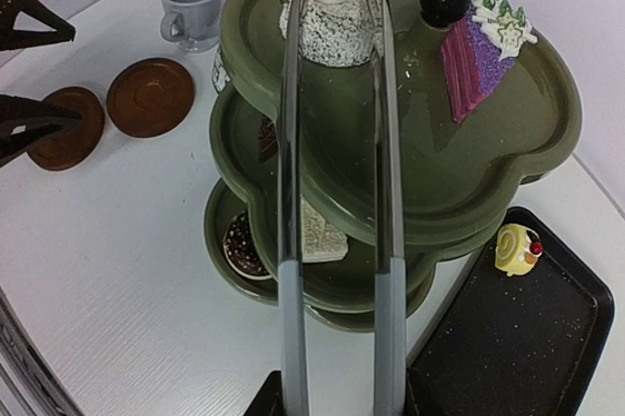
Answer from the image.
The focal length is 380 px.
Relative to my fingers, the tray at (x=507, y=362) is on my right.
In the gripper's forward direction, the gap from the tips to the tray at (x=507, y=362) measures 206 mm.
